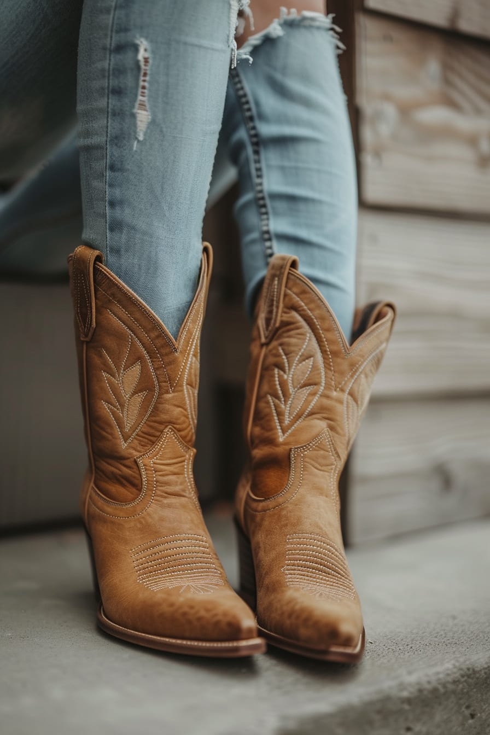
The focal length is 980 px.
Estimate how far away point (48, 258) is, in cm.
101.9
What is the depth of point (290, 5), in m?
0.794
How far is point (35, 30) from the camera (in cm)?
77.7
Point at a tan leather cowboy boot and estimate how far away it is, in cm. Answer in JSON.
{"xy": [149, 473], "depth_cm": 74.6}
